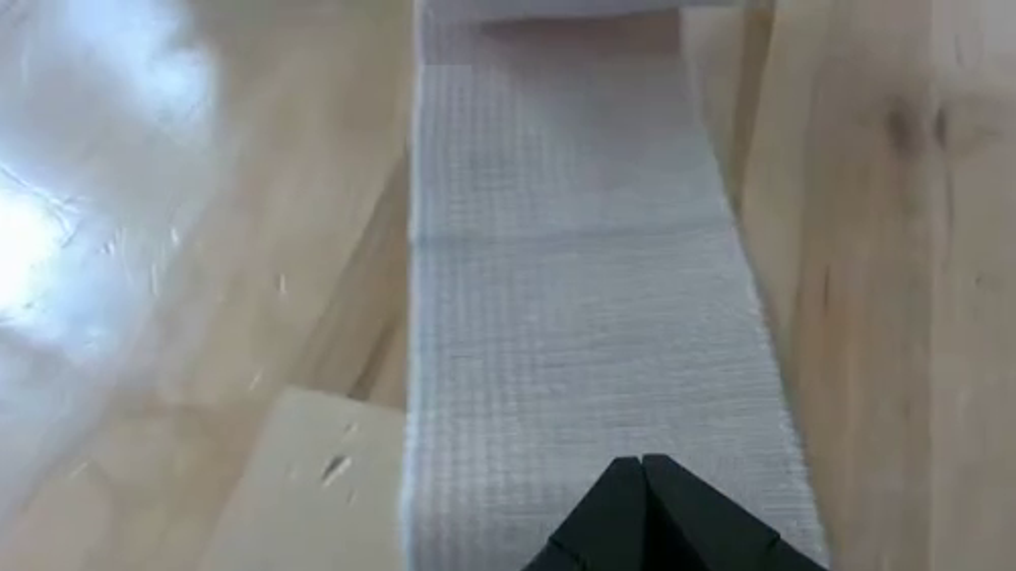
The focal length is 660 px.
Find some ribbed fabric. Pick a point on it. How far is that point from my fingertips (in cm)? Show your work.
Where the fingertips would meet: at (635, 486), depth ≈ 11.0 cm
Ribbed fabric: at (594, 348), depth ≈ 14.3 cm
Ahead = object depth − fingertip depth = 14.3 − 11.0 = 3.3 cm
Right of the fingertips ≈ -0.6 cm
Down from the fingertips ≈ -2.4 cm
Total distance = √(ahead² + right² + down²) = √(3.3² + (-0.6)² + (-2.4)²) = 4.1 cm
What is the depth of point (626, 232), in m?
0.158
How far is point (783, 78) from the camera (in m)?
0.183
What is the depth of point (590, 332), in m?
0.145
